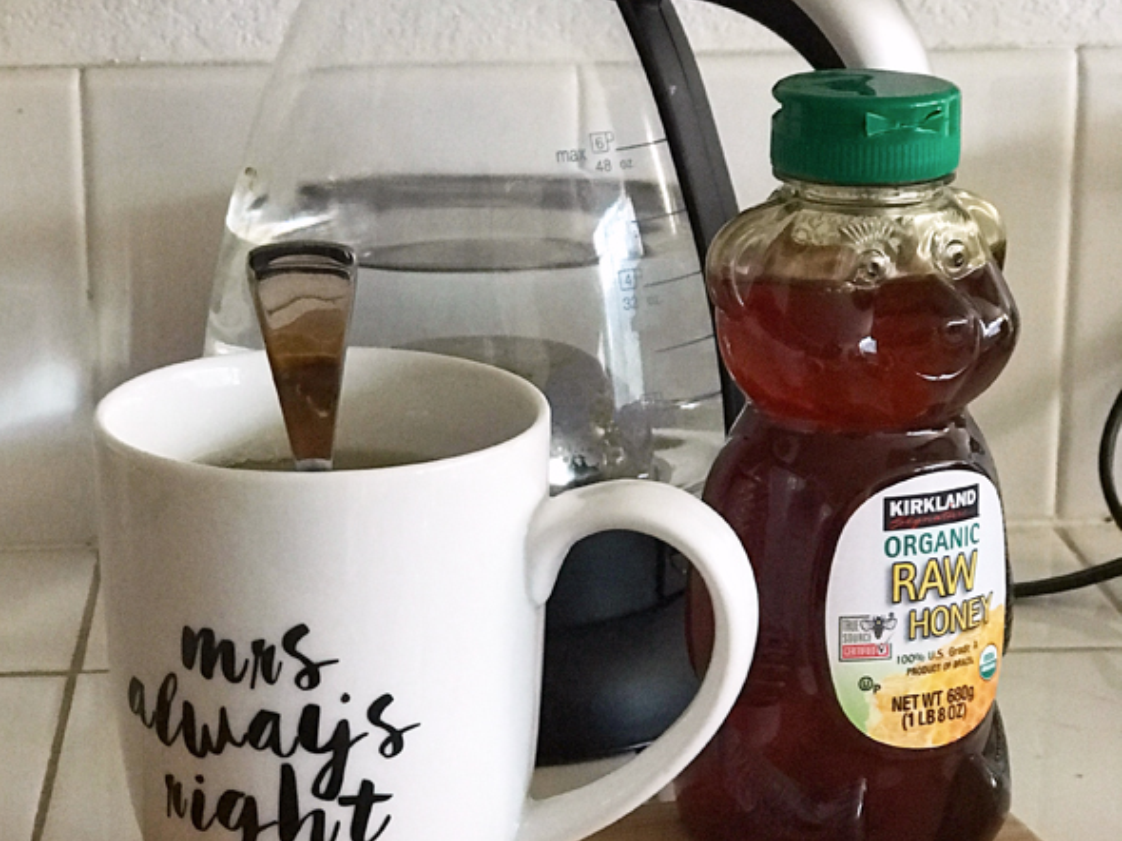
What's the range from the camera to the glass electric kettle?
79cm

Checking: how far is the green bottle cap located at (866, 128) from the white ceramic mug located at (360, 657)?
16cm

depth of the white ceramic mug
59cm

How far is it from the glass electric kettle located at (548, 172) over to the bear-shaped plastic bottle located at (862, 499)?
19cm

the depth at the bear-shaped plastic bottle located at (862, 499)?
64cm

